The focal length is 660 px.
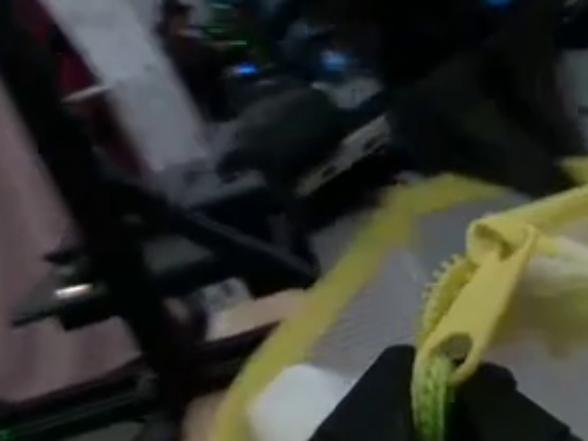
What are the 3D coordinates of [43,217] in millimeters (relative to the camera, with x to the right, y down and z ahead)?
(-776, -6, 2133)

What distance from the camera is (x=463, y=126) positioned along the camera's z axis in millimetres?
248

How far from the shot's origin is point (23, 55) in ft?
1.799

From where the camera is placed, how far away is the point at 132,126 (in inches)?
91.06

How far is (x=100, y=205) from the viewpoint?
593mm

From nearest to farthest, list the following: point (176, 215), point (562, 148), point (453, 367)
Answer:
point (453, 367)
point (562, 148)
point (176, 215)

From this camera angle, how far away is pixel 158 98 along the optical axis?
2440mm

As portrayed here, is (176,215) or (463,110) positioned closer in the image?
(463,110)

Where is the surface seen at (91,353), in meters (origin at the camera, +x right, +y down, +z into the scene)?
(-0.702, 0.467, 2.351)

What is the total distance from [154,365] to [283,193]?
0.428m

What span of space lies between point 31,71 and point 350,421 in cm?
54.2

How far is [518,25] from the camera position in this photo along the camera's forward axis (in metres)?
0.250

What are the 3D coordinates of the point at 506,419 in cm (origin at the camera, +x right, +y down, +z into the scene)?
(2.5, 2.3, 7.4)

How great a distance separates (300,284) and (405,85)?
1.247ft

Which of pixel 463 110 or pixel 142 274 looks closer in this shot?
pixel 463 110

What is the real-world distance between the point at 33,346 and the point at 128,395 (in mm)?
1800

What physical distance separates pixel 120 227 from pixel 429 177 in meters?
0.397

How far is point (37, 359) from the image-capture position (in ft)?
7.623

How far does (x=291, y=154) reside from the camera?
26.1cm

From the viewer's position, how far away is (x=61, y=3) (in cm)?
223.0

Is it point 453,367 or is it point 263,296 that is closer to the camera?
point 453,367

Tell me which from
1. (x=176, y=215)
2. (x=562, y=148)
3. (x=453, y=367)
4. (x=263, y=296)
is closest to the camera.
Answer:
(x=453, y=367)

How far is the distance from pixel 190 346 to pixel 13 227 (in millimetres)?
1661
